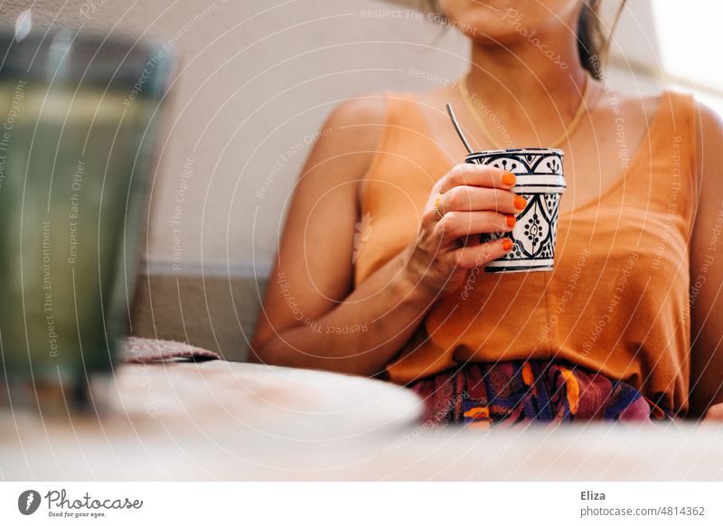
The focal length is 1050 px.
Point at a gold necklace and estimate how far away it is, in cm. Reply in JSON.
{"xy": [496, 144], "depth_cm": 104.8}
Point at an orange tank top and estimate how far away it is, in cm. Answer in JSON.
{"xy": [587, 278], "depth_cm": 103.8}
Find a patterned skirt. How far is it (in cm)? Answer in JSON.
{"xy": [530, 396], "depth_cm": 101.9}
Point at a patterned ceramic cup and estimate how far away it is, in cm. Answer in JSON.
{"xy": [537, 210], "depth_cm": 94.4}
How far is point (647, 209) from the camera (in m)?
1.059
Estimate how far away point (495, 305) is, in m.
1.026
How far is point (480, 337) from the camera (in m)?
1.025
